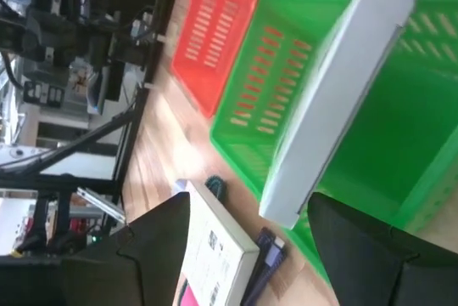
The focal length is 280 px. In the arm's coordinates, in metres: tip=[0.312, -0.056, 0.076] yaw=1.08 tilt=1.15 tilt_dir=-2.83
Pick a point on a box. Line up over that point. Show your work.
Box: at (221, 252)
Spot straight below the gripper: (260, 203)
Gap right in the picture ≈ -0.111 m
Gap up in the picture ≈ -0.019 m
Picture right, in the arm's axes = (cos(yaw), sin(yaw)) = (cos(1.08), sin(1.08)) = (0.471, 0.882)
Picture up, in the arm's axes = (-sin(yaw), cos(yaw)) = (-0.882, 0.471)
Move = gap right * picture right + gap up * picture up = -0.111 * (0.471, 0.882) + (-0.019) * (-0.882, 0.471) = (-0.036, -0.107) m
Goal = tip + move = (0.312, -0.056) + (-0.036, -0.107) = (0.276, -0.163) m
Distance to move = sqrt((-0.036)^2 + (-0.107)^2) = 0.113 m
Lined up before the move (within 0.02 m)? 0.113 >= 0.02, so no
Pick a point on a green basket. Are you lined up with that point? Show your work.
Green basket: at (420, 135)
Spot straight below the gripper: (260, 203)
Gap right in the picture ≈ 0.030 m
Gap up in the picture ≈ 0.039 m
Picture right, in the arm's axes = (cos(yaw), sin(yaw)) = (cos(1.08), sin(1.08)) = (0.471, 0.882)
Picture up, in the arm's axes = (-sin(yaw), cos(yaw)) = (-0.882, 0.471)
Move = gap right * picture right + gap up * picture up = 0.030 * (0.471, 0.882) + 0.039 * (-0.882, 0.471) = (-0.020, 0.045) m
Goal = tip + move = (0.312, -0.056) + (-0.020, 0.045) = (0.292, -0.011) m
Distance to move = sqrt((-0.020)^2 + 0.045^2) = 0.049 m
Lined up (within 0.02 m)? 0.049 >= 0.02, so no
